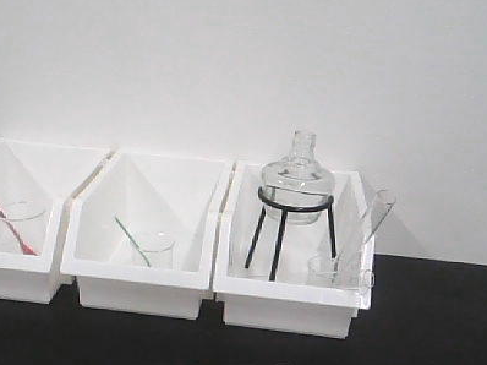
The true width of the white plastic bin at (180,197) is 150 mm.
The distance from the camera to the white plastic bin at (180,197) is 785 mm.
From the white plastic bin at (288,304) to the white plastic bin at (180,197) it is 250 mm.
